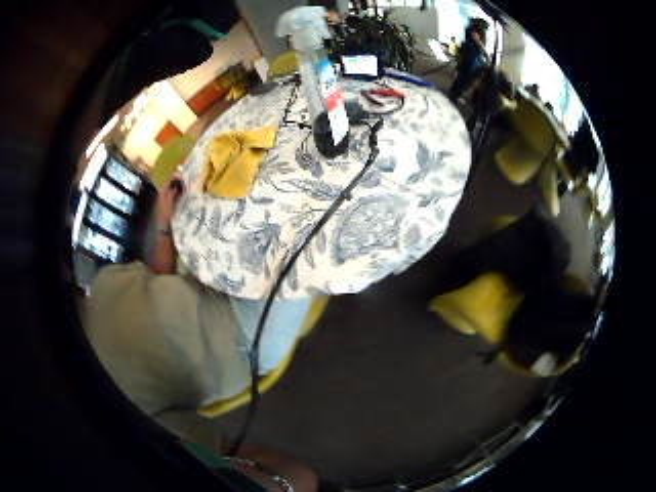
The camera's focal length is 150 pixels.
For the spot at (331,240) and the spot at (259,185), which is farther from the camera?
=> The spot at (259,185).
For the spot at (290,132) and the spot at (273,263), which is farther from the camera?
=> The spot at (290,132).
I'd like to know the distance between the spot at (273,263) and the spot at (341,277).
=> 98 mm.
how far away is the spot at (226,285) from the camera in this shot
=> 217 mm.
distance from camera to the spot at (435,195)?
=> 191 mm.
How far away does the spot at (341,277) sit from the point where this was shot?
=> 189 mm.
